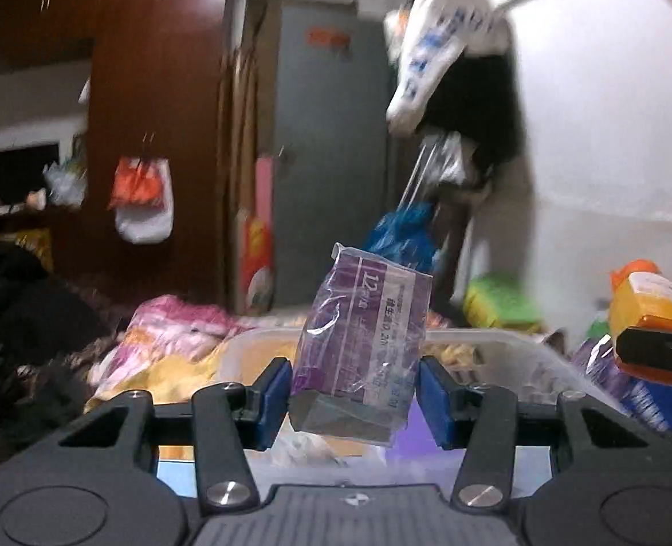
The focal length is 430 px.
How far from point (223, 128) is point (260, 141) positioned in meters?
0.298

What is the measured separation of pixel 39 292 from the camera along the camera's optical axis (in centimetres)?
104.8

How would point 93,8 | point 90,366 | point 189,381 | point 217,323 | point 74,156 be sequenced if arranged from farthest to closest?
1. point 74,156
2. point 93,8
3. point 217,323
4. point 90,366
5. point 189,381

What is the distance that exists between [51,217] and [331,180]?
5.775 ft

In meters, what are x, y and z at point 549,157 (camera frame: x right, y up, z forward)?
(0.643, 0.352, 1.149)

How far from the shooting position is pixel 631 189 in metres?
0.841

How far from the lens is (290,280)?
2748mm

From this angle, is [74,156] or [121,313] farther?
[74,156]

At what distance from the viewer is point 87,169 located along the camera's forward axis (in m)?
2.081

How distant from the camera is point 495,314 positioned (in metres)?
1.180

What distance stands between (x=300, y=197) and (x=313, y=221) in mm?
176

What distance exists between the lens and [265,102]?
251.7 cm

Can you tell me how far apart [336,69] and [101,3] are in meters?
1.522

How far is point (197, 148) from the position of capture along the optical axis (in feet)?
7.141

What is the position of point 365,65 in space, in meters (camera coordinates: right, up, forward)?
(0.179, 1.325, 2.496)

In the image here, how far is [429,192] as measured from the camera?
1850 millimetres

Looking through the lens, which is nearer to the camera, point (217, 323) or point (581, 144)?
point (581, 144)
